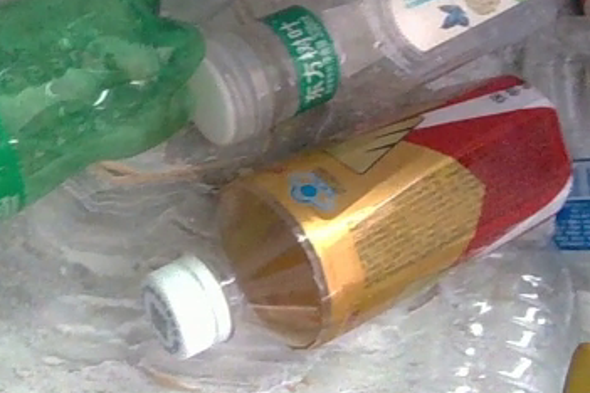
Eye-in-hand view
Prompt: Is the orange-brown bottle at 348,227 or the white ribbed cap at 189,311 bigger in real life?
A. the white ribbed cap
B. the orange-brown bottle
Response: B

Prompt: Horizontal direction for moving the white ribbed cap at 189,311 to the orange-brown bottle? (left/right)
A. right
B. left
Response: A

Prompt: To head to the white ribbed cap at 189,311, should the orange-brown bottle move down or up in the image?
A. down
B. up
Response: A

